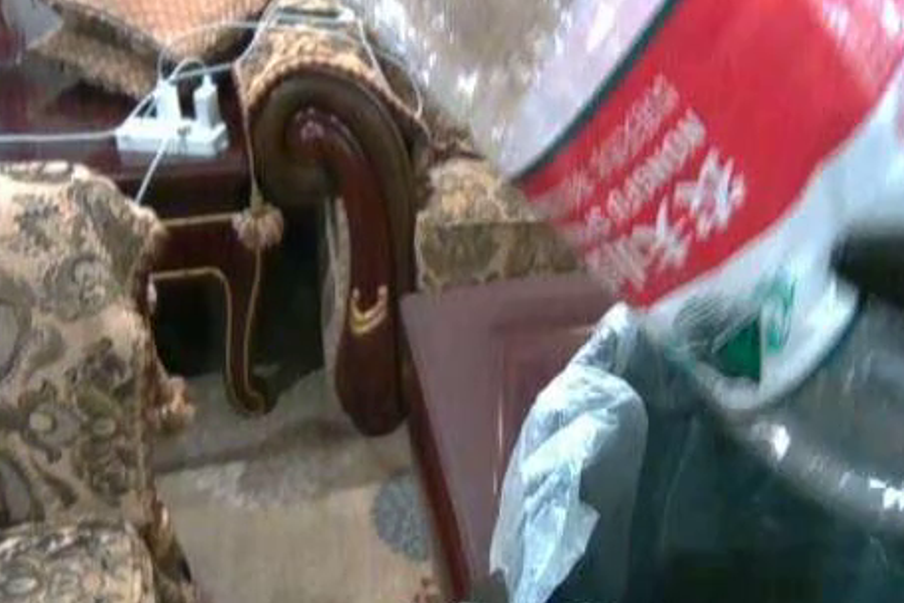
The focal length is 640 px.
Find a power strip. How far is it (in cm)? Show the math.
Position in the image: (159, 127)
Edges: (118, 129), (218, 115)
Span in pixels = √((218 − 118)² + (129 − 115)²) = 101 px
True span ≈ 20.4 cm
Distance = focal length × true span ÷ span in pixels = 640 × 20.4 ÷ 101 = 129.3 cm
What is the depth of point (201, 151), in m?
1.29
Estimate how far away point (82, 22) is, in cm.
145.4
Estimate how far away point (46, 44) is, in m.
1.53
